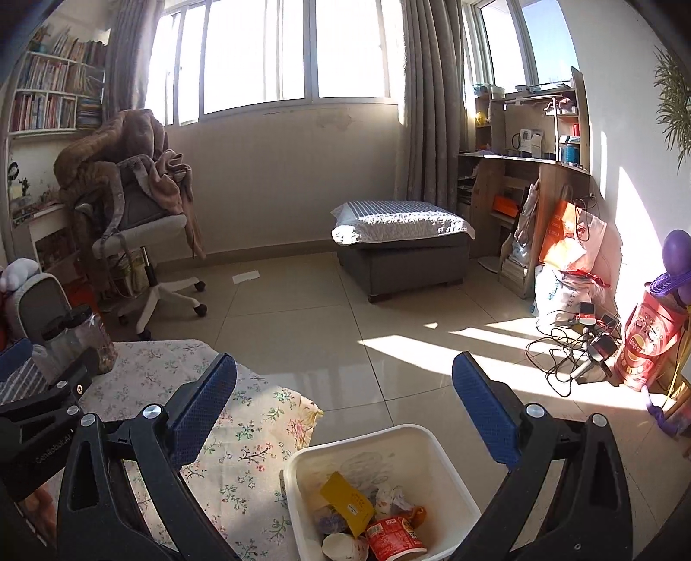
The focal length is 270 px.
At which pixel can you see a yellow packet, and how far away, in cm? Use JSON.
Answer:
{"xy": [345, 502], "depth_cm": 31.5}

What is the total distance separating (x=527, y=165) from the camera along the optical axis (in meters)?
1.229

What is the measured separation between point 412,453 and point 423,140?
1.661m

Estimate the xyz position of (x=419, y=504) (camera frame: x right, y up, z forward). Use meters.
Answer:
(0.134, -0.406, 0.347)

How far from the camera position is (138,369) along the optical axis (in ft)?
1.489

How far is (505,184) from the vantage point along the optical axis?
1.459 metres

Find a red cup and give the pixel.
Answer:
(393, 537)

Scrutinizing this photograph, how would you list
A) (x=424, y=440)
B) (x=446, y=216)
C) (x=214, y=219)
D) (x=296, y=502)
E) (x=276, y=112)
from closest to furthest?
(x=296, y=502) → (x=424, y=440) → (x=446, y=216) → (x=276, y=112) → (x=214, y=219)

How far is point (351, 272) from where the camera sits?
1.443 meters

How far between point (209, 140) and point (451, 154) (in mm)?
1616

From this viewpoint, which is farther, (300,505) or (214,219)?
(214,219)

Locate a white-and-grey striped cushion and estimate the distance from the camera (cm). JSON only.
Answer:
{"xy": [397, 220], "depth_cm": 110.9}

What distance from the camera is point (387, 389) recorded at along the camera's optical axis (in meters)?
0.749

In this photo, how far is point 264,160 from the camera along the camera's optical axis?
159.1 cm

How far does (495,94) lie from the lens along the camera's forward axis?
1270 millimetres

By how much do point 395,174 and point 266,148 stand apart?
0.870 meters

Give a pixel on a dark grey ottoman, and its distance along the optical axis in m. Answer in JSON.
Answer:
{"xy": [414, 263], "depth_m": 1.175}

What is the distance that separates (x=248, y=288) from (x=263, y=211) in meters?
0.614

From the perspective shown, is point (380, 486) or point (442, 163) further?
point (442, 163)

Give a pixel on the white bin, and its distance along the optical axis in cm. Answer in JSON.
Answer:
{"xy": [426, 449], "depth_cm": 33.2}

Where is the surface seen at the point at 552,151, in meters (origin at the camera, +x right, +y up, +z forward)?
(1.203, 0.763, 1.056)

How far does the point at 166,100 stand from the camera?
4.079 feet
